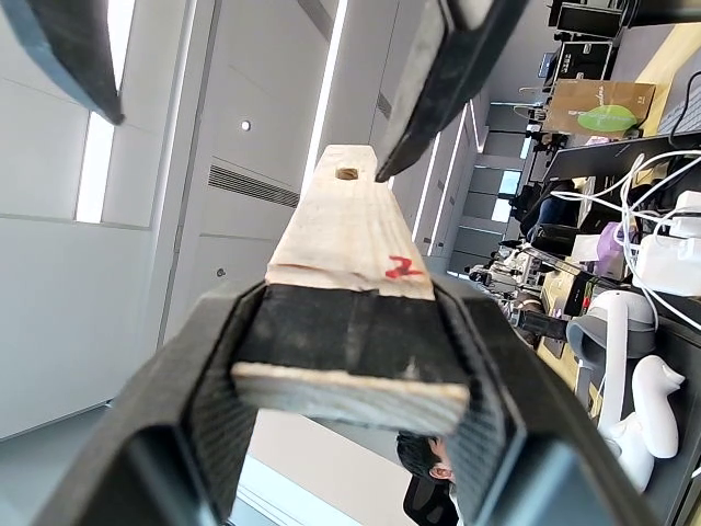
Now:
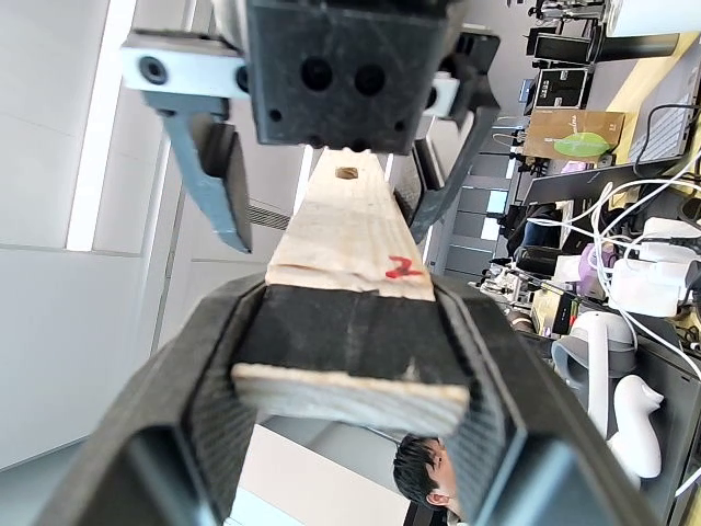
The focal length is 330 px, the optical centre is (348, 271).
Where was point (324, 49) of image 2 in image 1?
moved
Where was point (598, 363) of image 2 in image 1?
[616, 343]
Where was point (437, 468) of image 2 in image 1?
[439, 443]
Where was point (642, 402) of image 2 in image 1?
[661, 383]
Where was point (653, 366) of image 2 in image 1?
[674, 346]
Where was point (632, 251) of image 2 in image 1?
[663, 226]
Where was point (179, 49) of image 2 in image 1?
moved
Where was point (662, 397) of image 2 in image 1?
[683, 378]
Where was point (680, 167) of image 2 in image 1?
out of view
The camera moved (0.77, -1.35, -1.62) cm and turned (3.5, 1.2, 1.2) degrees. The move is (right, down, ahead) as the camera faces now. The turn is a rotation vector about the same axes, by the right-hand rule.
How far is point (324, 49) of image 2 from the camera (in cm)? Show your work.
Same point in image 1: it moved, so can't triangulate
Depth by eye ≈ 6.9 cm
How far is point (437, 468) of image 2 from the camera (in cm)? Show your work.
Same point in image 1: (439, 443)
Lens distortion: small
Corrected for the turn = (439, 443) rotated by (-3.5, -1.2, -1.2) degrees = (438, 466)
Disparity in y = 466 − 468 = -2 px, too small to triangulate
Depth by eye ≈ 101.9 cm
